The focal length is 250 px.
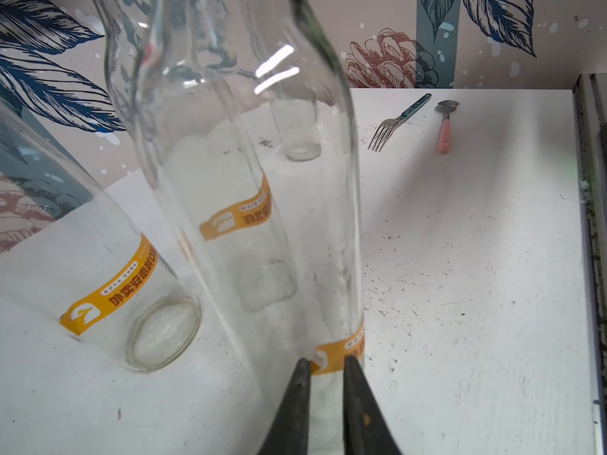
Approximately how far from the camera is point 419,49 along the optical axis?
0.557m

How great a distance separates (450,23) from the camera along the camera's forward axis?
1.618 ft

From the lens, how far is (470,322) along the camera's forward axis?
195 millimetres

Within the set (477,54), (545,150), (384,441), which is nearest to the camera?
(384,441)

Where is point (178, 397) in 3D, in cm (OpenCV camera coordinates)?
(-9.8, 12.6, 21.5)

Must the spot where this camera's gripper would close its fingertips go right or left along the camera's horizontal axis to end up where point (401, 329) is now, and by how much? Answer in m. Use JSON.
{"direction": "right", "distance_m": 0.072}

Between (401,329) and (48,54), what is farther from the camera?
(48,54)

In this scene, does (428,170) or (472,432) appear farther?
(428,170)

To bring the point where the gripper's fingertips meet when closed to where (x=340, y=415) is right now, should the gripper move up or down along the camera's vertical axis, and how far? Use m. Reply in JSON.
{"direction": "down", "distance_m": 0.054}

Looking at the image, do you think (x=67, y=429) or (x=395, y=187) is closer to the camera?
(x=67, y=429)

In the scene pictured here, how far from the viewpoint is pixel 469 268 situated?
22.6 cm

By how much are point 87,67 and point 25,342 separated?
453 millimetres

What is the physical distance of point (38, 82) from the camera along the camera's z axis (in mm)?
464

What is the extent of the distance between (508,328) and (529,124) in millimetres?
339

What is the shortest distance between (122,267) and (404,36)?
0.671m

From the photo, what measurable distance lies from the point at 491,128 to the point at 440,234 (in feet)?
0.787

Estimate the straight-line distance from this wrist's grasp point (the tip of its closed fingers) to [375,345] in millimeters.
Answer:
124

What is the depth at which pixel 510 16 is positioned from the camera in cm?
43.4

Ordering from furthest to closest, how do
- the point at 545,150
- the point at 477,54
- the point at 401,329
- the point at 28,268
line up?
the point at 477,54 → the point at 545,150 → the point at 401,329 → the point at 28,268

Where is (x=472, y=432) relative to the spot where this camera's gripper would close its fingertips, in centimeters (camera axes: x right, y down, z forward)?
(9.6, 7.1, 5.6)

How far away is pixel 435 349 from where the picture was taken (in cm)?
18.9

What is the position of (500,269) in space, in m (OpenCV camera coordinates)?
(0.179, 0.036, 0.218)

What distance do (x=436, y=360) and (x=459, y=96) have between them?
488 mm

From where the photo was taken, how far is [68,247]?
16.0 cm

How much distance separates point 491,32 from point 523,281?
510 mm

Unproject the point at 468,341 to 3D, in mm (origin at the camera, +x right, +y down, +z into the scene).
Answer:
(127, 81, 186)

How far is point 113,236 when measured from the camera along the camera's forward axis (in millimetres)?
181
